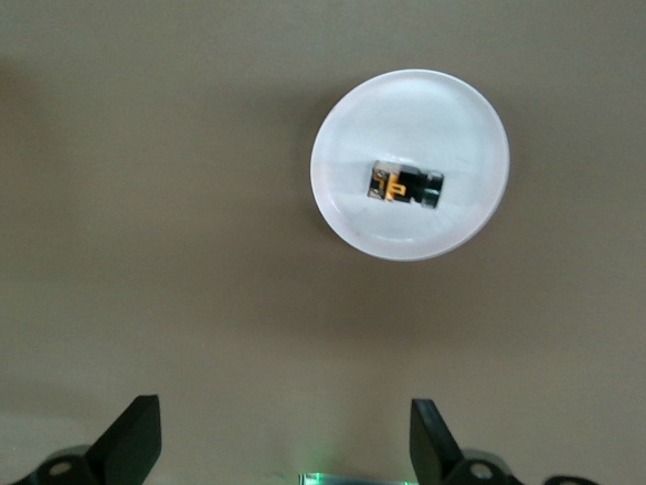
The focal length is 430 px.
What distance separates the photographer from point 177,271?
50.1 cm

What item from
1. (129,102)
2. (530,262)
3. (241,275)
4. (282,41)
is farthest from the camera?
(241,275)

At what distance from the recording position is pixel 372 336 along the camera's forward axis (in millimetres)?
514

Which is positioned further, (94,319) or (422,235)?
(94,319)

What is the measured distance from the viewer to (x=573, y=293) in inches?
18.31

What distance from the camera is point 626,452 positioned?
55.1 cm

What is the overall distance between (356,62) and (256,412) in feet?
1.511

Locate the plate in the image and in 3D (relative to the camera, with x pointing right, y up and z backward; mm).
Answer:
(468, 212), at (146, 30, -431)

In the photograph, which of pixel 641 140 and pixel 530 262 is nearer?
pixel 641 140

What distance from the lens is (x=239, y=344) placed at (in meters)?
0.538

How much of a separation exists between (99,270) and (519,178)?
0.481 m

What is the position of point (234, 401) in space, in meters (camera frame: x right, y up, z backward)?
(-0.122, -0.219, -0.580)

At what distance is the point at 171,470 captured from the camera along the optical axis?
655 mm

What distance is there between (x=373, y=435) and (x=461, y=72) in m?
0.465

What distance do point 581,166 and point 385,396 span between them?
348 millimetres

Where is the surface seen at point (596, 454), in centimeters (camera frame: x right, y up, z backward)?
(36.2, -28.1, -55.8)

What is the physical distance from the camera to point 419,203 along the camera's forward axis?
1.436 ft

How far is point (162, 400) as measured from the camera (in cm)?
59.3
